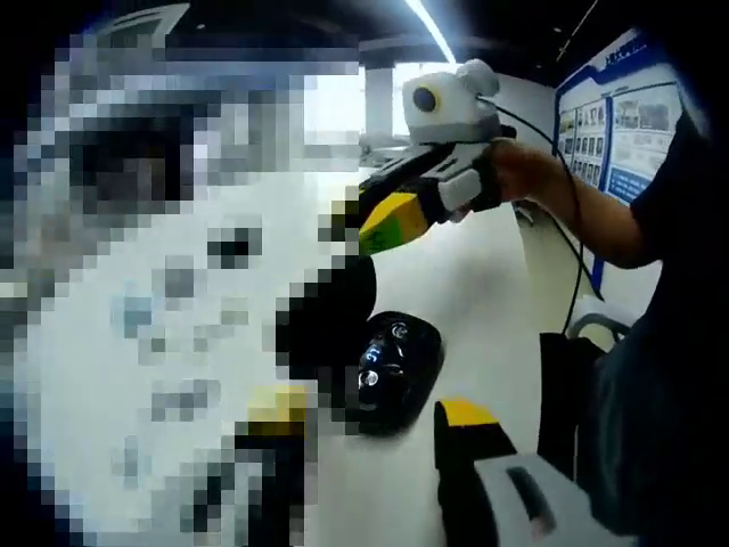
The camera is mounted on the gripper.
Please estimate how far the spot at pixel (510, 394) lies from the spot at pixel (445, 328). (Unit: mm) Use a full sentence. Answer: Going straight from the spot at pixel (510, 394) to the spot at pixel (445, 328) covers 76 millimeters.
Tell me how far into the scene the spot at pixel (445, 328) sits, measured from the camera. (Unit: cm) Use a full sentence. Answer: The z-distance from the camera to the spot at pixel (445, 328) is 18.7 centimeters.
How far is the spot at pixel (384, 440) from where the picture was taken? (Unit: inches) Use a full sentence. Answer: Looking through the camera, the spot at pixel (384, 440) is about 4.6 inches away.
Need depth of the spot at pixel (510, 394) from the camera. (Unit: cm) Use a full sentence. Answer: Along the camera's viewing axis, the spot at pixel (510, 394) is 13.3 centimeters out.
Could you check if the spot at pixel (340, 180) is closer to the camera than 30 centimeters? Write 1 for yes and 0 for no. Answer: 0
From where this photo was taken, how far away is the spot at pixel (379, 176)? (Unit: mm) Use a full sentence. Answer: The spot at pixel (379, 176) sits 185 millimeters from the camera.
